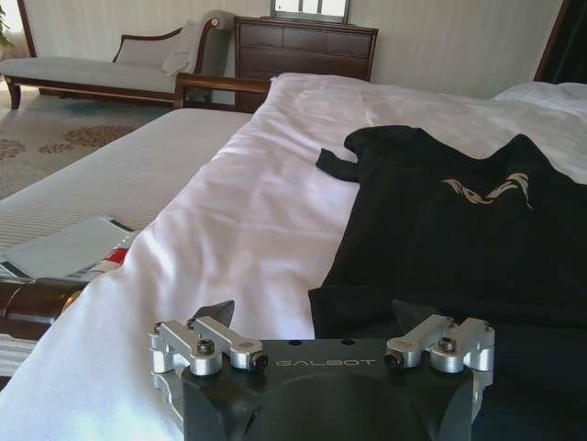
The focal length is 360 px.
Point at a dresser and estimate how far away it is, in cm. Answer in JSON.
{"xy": [273, 46], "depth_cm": 293.4}
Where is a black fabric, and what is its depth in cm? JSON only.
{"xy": [461, 234], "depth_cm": 37.4}
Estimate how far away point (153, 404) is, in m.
0.207
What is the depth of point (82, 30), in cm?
342.0
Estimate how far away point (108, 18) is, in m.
3.355
